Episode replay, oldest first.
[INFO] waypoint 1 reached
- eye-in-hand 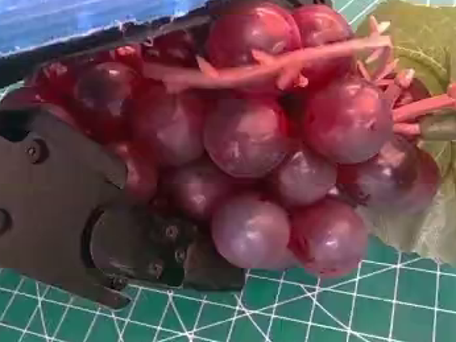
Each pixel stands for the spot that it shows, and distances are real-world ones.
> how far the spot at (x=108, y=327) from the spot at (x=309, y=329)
It comes to 2.1in.
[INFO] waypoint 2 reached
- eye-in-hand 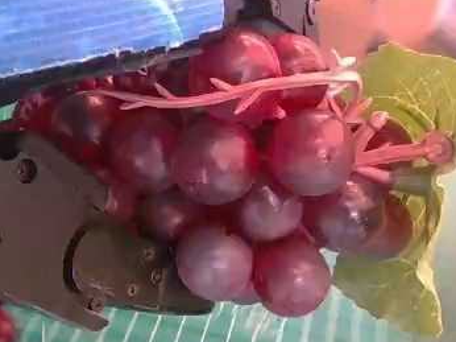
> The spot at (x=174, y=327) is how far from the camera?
About 8.1in from the camera.
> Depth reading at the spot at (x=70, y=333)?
Its depth is about 8.0in.
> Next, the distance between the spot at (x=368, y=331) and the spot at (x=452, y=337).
Estimated: 1.3in.
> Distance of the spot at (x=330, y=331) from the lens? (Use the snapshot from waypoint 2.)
Its depth is about 8.1in.
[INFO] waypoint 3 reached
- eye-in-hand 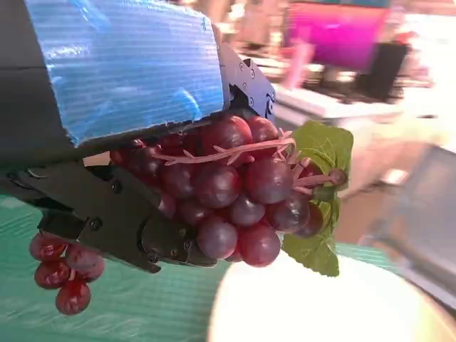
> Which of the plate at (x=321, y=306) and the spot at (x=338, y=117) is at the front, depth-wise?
The closer one is the plate at (x=321, y=306).
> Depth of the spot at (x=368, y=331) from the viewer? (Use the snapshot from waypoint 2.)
The depth is 8.1in.
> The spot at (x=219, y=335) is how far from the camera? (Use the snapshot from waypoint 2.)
Maybe 8.0in.
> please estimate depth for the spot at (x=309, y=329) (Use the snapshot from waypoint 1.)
Its depth is about 4.9in.
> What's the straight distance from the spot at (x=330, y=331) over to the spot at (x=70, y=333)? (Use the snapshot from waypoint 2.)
About 4.0in.
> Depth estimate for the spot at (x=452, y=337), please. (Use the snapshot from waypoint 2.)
8.1in from the camera.
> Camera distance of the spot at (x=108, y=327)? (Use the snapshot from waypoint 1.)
It's 5.4in away.
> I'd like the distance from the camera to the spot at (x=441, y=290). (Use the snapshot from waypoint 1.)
Somewhere near 4.8in.
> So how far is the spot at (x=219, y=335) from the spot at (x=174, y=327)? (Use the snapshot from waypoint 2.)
They're about 0.7in apart.
